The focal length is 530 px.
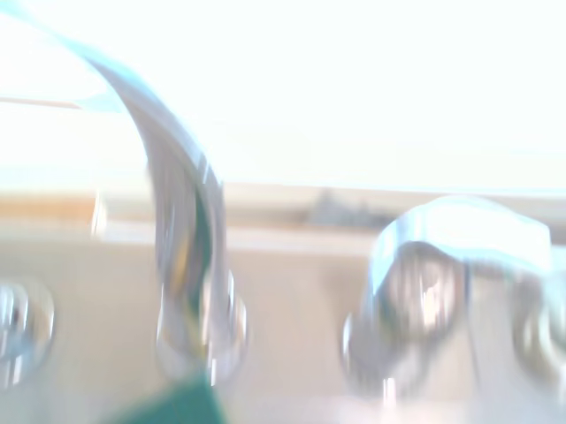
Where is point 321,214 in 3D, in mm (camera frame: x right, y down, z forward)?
(29, -1, 499)

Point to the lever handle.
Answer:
(452,264)

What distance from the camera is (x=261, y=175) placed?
1.622ft

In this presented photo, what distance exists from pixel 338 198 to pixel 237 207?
95mm

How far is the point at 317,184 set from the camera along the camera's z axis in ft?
1.618

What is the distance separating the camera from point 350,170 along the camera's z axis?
49.3 centimetres

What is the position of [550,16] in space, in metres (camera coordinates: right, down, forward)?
(0.190, -0.145, 0.390)

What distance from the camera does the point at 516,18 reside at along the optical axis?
0.390m

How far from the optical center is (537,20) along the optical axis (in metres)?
0.391

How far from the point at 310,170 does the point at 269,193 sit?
4.4 centimetres

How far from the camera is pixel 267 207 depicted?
49.1cm

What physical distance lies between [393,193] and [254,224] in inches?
5.27

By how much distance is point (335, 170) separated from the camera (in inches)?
19.40

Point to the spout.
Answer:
(186, 221)

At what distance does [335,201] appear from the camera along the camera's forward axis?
1.642ft
